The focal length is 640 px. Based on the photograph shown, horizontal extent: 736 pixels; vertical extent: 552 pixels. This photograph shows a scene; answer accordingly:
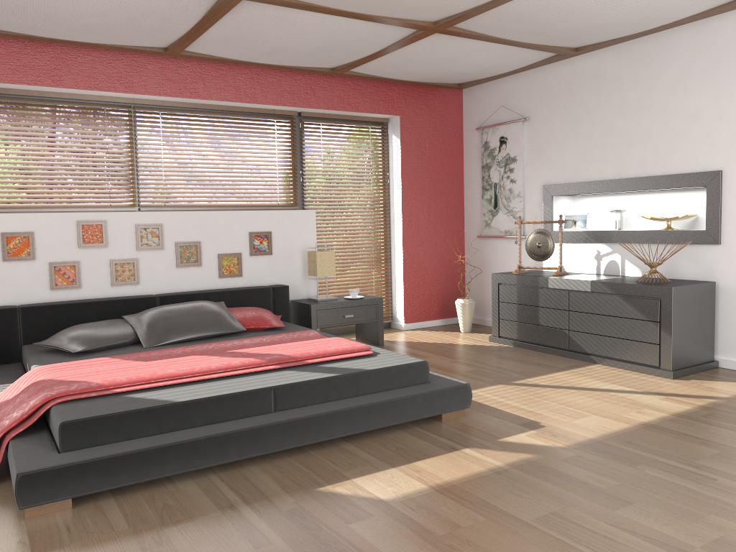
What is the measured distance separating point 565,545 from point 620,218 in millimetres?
3692

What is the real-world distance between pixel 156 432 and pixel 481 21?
3.22 meters

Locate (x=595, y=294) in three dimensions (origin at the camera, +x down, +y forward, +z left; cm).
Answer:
(13, 466, -166)

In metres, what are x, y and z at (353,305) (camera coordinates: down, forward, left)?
(0.25, 5.39, 0.12)

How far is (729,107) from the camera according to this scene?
170 inches

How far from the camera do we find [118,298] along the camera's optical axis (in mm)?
4642

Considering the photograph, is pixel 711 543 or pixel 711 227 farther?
pixel 711 227

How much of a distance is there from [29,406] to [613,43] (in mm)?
4496

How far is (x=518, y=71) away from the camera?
18.3 feet

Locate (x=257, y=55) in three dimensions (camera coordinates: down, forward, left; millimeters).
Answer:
(-1646, 4762, 824)

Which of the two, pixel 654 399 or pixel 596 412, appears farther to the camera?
pixel 654 399

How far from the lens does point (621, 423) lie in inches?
130

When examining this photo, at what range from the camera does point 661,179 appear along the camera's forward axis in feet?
15.6

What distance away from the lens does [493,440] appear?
310 centimetres

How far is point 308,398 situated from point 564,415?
4.62 feet

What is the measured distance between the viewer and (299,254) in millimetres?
5585

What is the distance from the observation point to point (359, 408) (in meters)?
3.10

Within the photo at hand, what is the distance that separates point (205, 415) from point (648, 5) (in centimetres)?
346

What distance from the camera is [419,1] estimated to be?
3.65m

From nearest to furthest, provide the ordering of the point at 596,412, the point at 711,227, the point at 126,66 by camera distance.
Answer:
the point at 596,412 → the point at 711,227 → the point at 126,66

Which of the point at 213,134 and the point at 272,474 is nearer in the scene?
the point at 272,474

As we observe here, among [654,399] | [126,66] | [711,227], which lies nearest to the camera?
[654,399]

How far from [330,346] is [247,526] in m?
1.51
